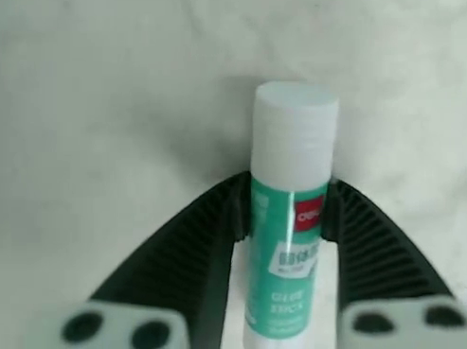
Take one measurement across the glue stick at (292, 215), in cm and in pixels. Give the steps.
Physical span ~ 1.9 cm
Opposite edges: (251, 214), (320, 217)
Span in pixels = sqrt((320 - 251)**2 + (217 - 214)**2) = 69 px
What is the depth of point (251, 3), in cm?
11.7
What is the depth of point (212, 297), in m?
0.09
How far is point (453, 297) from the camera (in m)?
0.08
